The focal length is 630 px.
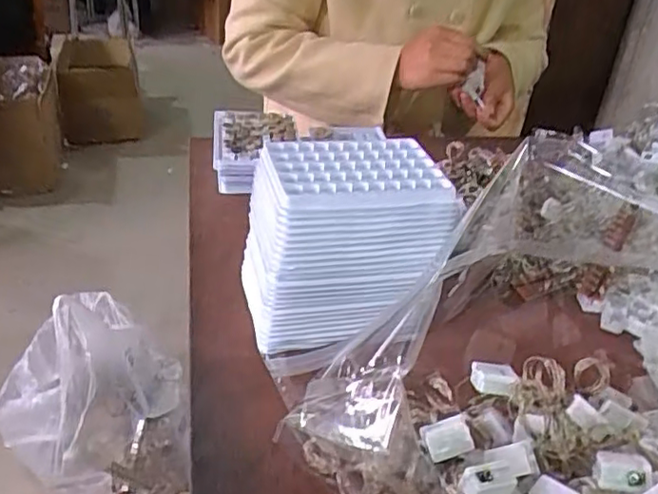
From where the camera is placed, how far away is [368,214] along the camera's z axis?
429mm

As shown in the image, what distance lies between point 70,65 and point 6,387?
1.698m

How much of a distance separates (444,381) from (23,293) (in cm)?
141.4

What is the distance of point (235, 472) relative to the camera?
15.29 inches

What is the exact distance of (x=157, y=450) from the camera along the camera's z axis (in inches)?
44.05

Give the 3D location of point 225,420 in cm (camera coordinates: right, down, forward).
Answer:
(-6.8, 11.4, 41.8)

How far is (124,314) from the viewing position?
4.277 feet

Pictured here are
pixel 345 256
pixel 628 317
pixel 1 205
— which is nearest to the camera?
pixel 345 256

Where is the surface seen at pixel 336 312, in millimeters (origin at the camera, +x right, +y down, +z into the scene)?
(5, 49, 473)

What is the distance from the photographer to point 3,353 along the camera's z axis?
1.393m

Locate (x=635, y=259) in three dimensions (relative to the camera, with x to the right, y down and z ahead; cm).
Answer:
(28.3, 1.2, 58.5)

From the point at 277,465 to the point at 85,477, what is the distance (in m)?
0.804

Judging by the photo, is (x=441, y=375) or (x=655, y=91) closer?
(x=441, y=375)

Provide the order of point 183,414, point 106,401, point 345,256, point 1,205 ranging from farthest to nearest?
point 1,205 → point 183,414 → point 106,401 → point 345,256

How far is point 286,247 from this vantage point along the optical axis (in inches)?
16.96

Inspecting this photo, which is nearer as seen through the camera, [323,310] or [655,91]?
[323,310]

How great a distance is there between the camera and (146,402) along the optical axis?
1141mm

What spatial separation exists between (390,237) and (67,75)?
7.848ft

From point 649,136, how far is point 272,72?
51.8cm

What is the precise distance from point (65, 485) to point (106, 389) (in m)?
0.176

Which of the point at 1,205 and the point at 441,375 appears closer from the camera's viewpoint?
the point at 441,375

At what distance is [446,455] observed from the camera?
38.4cm

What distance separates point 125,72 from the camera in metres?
2.230
